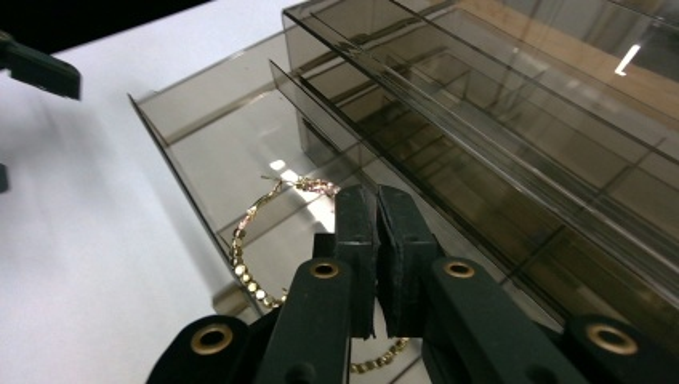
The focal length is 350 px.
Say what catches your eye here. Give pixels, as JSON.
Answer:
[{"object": "gold bracelet", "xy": [255, 264]}]

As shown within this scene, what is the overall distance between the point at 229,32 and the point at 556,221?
14.05 inches

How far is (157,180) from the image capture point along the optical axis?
0.809 ft

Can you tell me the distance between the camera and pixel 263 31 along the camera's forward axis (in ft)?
1.176

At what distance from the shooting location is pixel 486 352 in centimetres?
4.9

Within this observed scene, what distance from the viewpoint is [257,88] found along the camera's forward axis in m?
0.183

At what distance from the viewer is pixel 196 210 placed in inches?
4.69

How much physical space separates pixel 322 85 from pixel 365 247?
112 mm

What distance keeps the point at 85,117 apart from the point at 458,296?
33.3cm

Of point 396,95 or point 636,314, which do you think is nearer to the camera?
point 636,314

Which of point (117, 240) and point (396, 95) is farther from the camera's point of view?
point (117, 240)

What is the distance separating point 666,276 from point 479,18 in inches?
7.61

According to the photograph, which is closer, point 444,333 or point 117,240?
point 444,333

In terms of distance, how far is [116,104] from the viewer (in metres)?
0.295

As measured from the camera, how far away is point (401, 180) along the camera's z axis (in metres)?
0.144

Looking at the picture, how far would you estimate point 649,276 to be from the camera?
88 mm

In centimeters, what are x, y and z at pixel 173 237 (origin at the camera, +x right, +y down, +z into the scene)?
(-10.4, 2.9, 21.9)

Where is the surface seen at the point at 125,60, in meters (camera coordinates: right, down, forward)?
(-0.206, -0.128, 0.334)
